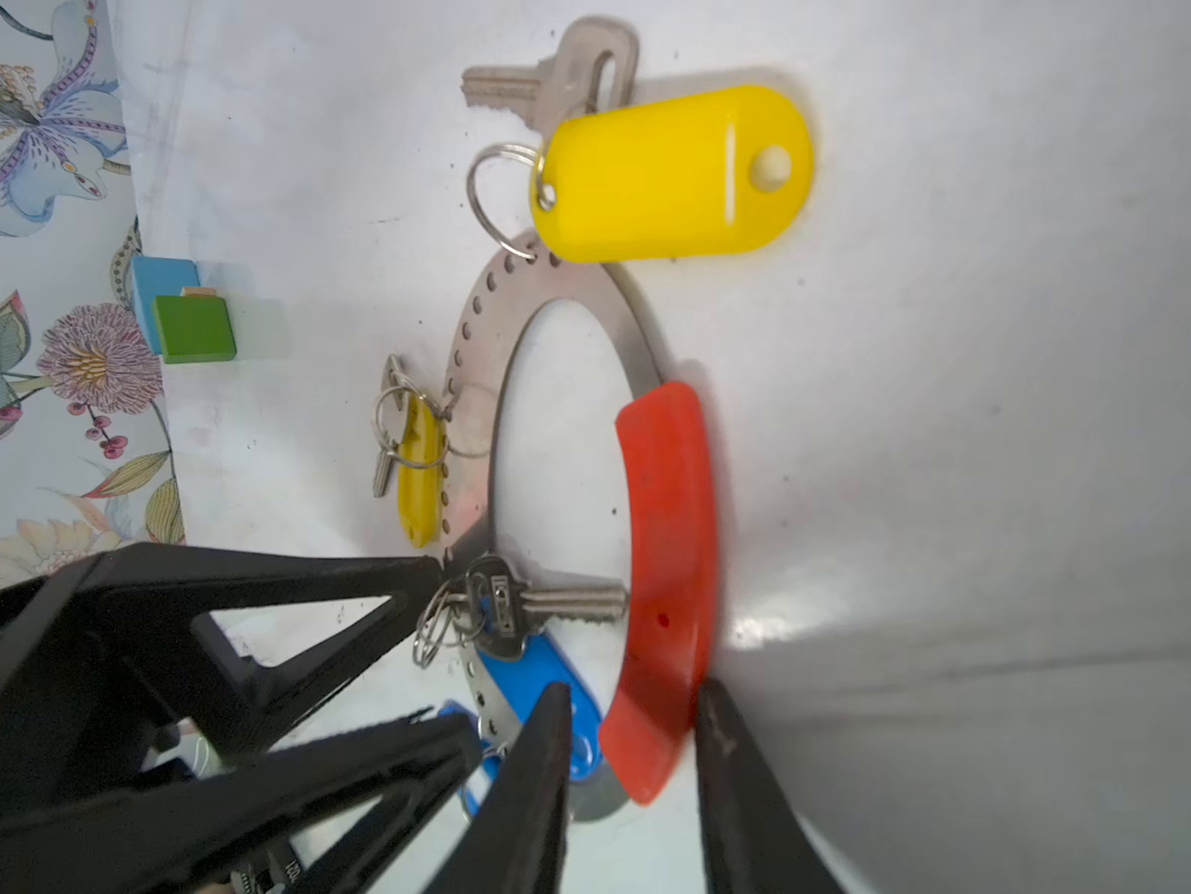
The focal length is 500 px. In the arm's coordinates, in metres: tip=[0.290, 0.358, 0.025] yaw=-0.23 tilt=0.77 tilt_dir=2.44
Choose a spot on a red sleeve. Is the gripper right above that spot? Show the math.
Red sleeve: pixel (671, 526)
Going straight down, the gripper lands at: (642, 691)
Gap right in the picture: about 0.007 m
Gap up in the picture: about 0.033 m
Picture right, in the arm's axes = (cos(yaw), sin(yaw)) = (cos(-0.23), sin(-0.23)) = (0.974, -0.228)
Picture up, in the arm's axes = (-sin(yaw), cos(yaw)) = (0.228, 0.974)
Move = gap right * picture right + gap up * picture up = 0.007 * (0.974, -0.228) + 0.033 * (0.228, 0.974) = (0.014, 0.031) m
Target = tip + move = (0.290, 0.358) + (0.014, 0.031) = (0.304, 0.389) m
Length of the move = sqrt(0.014^2 + 0.031^2) = 0.034 m
Lined up (within 0.02 m)? 0.034 >= 0.02, so no
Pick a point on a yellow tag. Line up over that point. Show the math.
Yellow tag: pixel (667, 170)
Going straight down, the gripper lands at: (642, 691)
Gap right in the picture: about 0.008 m
Gap up in the picture: about 0.089 m
Picture right, in the arm's axes = (cos(yaw), sin(yaw)) = (cos(-0.23), sin(-0.23)) = (0.974, -0.228)
Picture up, in the arm's axes = (-sin(yaw), cos(yaw)) = (0.228, 0.974)
Move = gap right * picture right + gap up * picture up = 0.008 * (0.974, -0.228) + 0.089 * (0.228, 0.974) = (0.028, 0.085) m
Target = tip + move = (0.290, 0.358) + (0.028, 0.085) = (0.318, 0.443) m
Length of the move = sqrt(0.028^2 + 0.085^2) = 0.089 m
Lined up already (within 0.02 m)? 0.089 >= 0.02, so no
